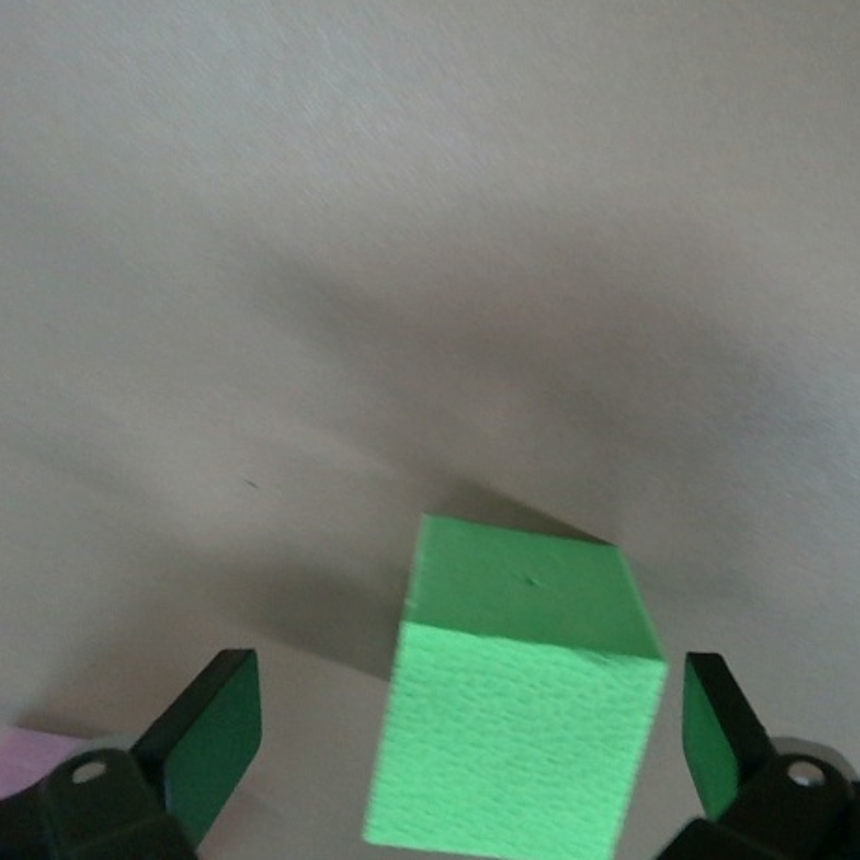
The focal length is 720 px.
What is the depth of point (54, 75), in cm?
18.3
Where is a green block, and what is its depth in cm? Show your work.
Location: (529, 663)
Opposite edges: (394, 676), (650, 722)
Apparent span = √((650 − 394)² + (722 − 676)²) = 260 px
Physical span ≈ 6.1 cm
Depth = focal length × physical span ÷ apparent span = 720 × 6.1 ÷ 260 = 16.9 cm
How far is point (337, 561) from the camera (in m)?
0.221
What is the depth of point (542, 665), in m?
0.163
